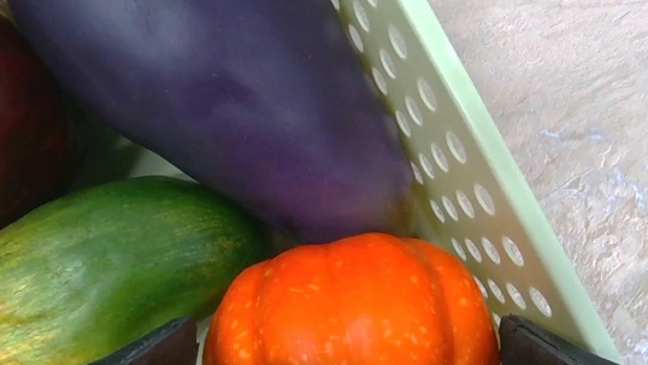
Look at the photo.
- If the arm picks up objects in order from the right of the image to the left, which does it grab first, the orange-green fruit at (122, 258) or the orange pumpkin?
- The orange pumpkin
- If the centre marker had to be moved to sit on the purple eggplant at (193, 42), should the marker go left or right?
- Left
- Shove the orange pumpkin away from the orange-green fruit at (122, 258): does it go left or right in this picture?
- Right
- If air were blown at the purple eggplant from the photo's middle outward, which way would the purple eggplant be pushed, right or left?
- Left
